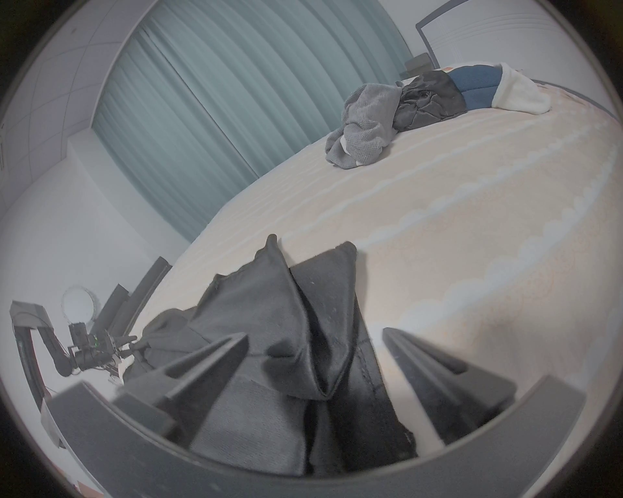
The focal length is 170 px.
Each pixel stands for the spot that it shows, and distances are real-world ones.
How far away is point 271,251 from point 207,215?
205.7 cm

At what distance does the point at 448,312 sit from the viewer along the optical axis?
73 mm

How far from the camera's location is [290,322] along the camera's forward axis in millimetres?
129

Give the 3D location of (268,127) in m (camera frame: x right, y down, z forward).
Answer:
(-0.345, -0.981, 1.157)

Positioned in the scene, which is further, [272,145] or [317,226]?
[272,145]

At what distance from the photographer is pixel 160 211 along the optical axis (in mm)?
1828

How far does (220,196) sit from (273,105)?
1.061 meters

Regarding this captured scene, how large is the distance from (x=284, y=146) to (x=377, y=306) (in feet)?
4.860

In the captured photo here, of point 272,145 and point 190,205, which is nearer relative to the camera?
point 272,145

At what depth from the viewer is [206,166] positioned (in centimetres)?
139.6

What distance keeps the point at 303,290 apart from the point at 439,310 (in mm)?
106

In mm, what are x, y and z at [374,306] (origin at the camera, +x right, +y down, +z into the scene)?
(41, 37, 102)

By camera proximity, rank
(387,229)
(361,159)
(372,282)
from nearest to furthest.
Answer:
1. (372,282)
2. (387,229)
3. (361,159)

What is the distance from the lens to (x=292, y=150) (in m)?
1.276

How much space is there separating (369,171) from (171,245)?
8.881 feet

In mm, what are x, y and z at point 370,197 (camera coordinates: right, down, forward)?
(70, -60, 187)

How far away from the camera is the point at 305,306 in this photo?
0.134m

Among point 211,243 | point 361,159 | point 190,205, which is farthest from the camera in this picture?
point 190,205

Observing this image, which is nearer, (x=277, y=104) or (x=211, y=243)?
(x=211, y=243)

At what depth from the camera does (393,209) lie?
152 millimetres

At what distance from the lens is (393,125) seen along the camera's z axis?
0.289 metres

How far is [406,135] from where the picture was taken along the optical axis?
0.888 ft

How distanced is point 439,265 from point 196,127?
188.5 centimetres
